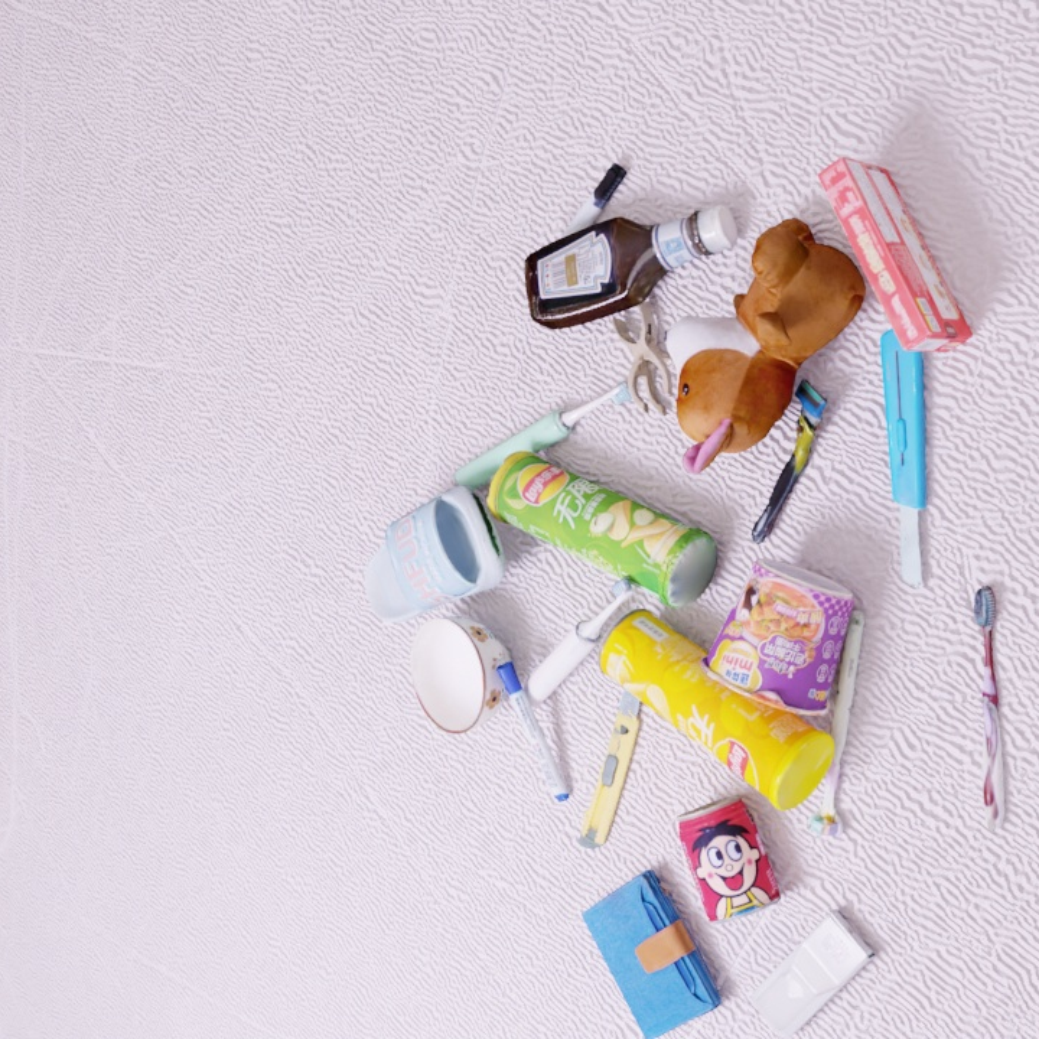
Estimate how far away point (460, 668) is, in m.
1.257
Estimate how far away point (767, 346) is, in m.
0.977
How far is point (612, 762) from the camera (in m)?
1.215
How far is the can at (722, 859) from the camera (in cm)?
112.3
